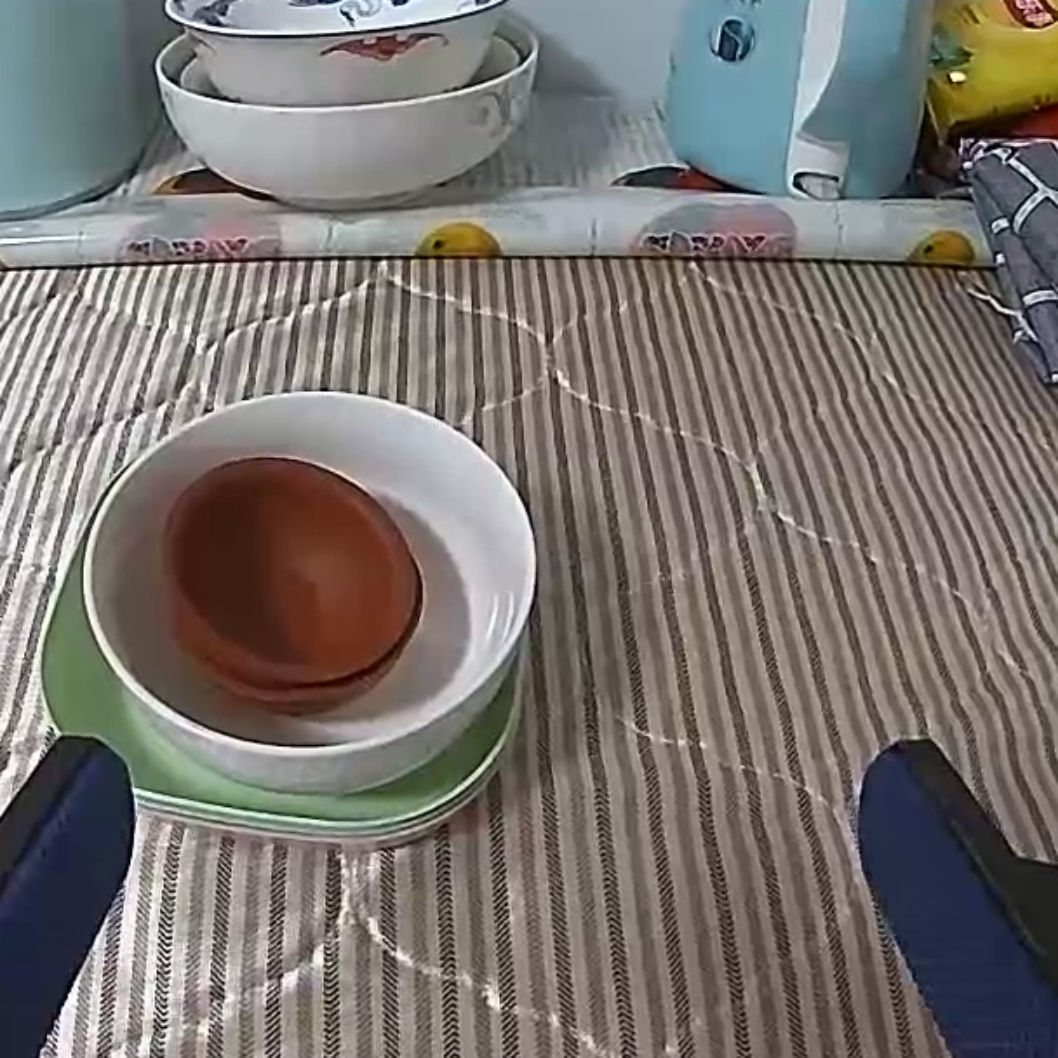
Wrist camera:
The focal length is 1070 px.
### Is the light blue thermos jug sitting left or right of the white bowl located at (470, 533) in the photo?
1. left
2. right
1

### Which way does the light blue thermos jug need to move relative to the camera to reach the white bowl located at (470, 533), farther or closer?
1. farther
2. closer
2

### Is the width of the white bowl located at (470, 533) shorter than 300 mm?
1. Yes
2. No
1

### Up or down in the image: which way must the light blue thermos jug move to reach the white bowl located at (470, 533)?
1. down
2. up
1

